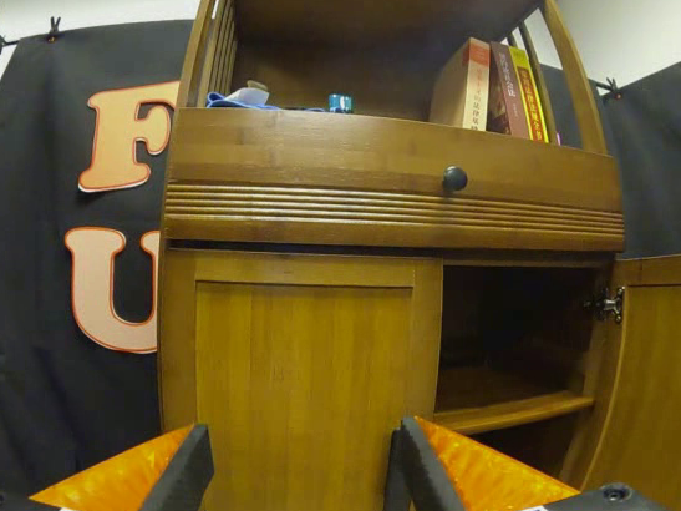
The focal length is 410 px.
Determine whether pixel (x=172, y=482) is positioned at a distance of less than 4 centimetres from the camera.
No
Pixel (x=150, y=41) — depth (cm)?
86 centimetres
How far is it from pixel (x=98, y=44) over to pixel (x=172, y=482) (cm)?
122 centimetres
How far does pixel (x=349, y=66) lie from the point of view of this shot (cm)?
79 centimetres
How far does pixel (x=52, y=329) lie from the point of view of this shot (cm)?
72 centimetres
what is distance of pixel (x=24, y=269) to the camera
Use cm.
70 centimetres
